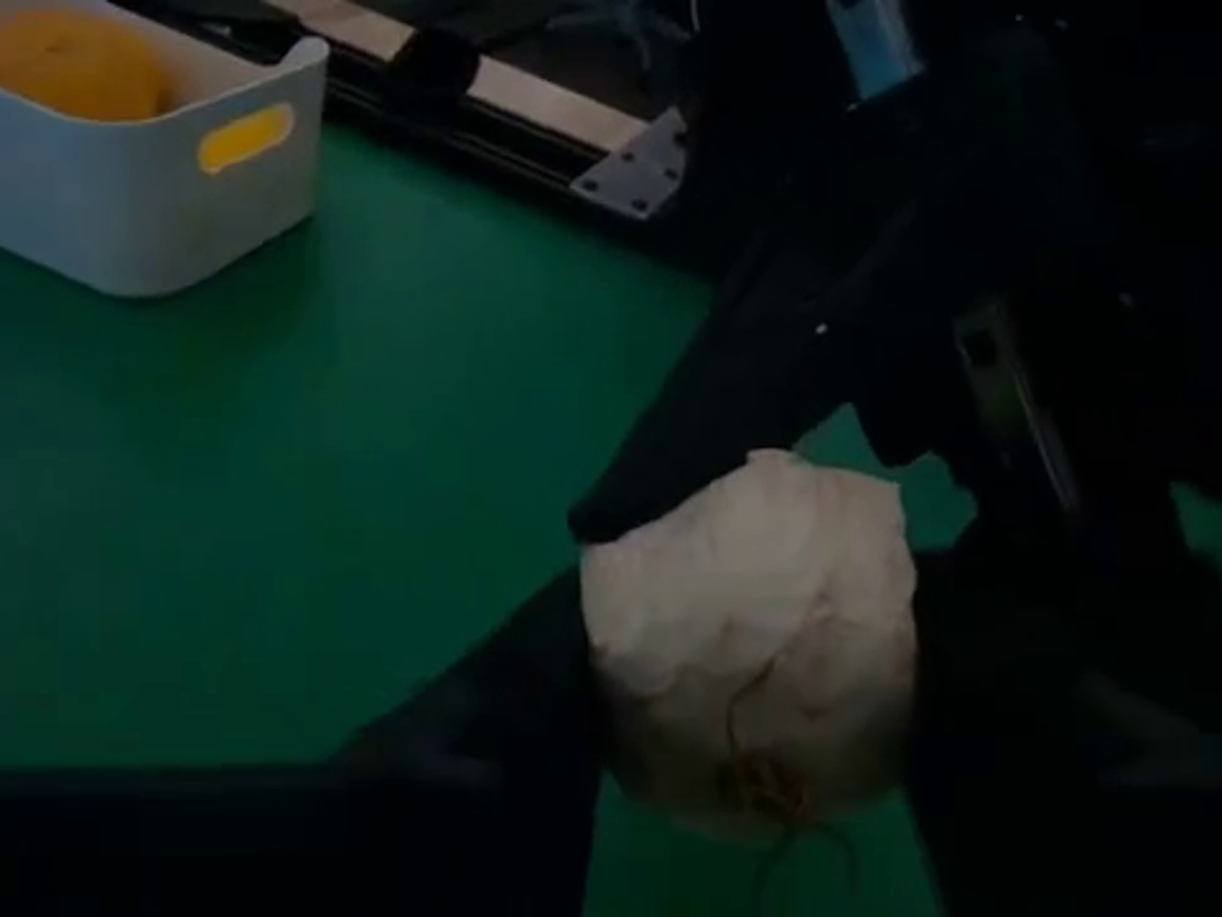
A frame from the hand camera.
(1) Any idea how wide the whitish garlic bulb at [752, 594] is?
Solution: 3 centimetres
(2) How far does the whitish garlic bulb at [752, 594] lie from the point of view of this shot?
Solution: The whitish garlic bulb at [752, 594] sits about 8 centimetres away.
